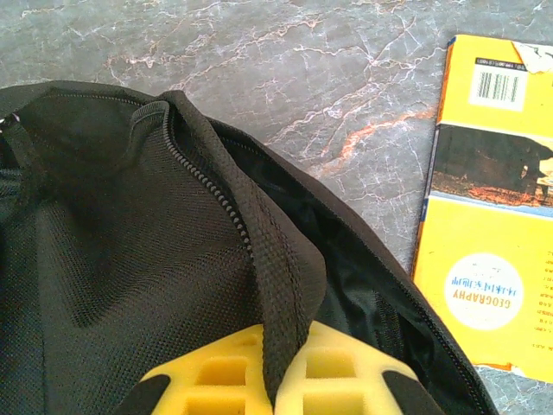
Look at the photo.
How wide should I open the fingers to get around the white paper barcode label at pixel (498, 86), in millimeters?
37 millimeters
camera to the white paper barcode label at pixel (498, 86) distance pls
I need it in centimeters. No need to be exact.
24 centimeters
